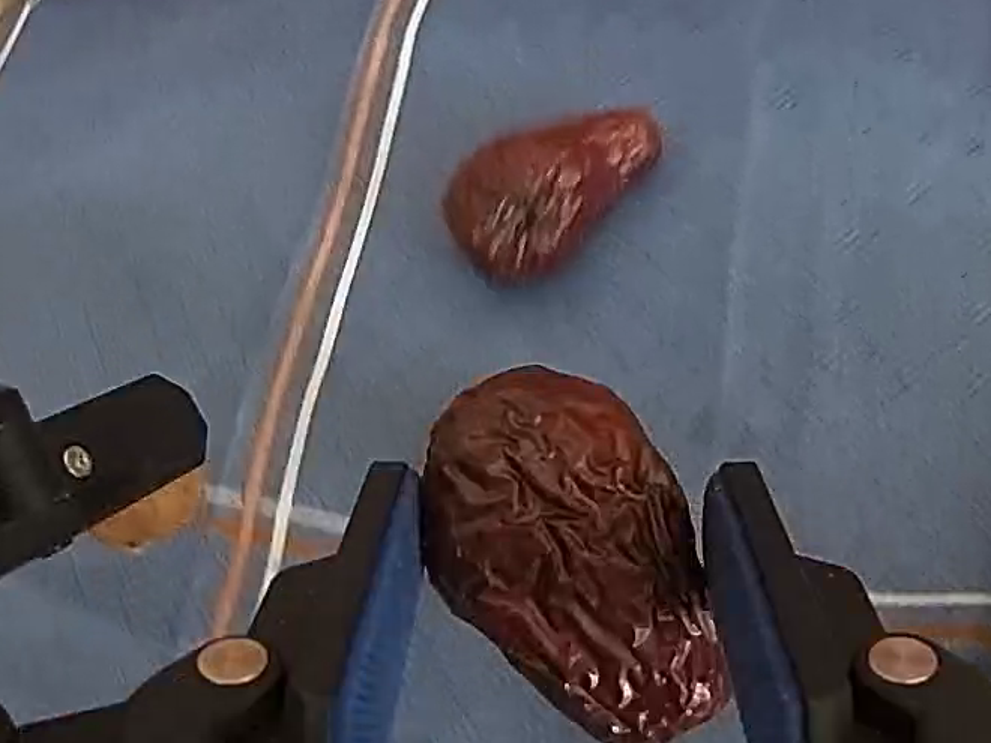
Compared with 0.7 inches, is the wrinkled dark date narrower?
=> no
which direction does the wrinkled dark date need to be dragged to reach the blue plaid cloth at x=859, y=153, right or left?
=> right
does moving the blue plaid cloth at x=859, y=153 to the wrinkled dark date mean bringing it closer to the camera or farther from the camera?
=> closer
